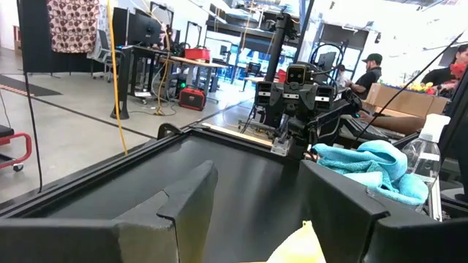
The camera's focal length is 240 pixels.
Query: The blue towel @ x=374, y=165 right of the gripper?
A) Yes
B) No
Result: A
Query: Determine if the end effector, advanced 0.13 m along its pointing direction, would still be short of the yellow cloth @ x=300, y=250.
A) Yes
B) No
Result: B
Query: pointing at the yellow cloth: required horizontal and vertical move
A) left 0.046 m, up 0.110 m
B) left 0.046 m, down 0.110 m
C) right 0.046 m, up 0.110 m
D) right 0.046 m, down 0.110 m
Result: D
Query: What's the approach distance from the fingertips to the blue towel?
A) 0.292 m
B) 0.490 m
Result: A
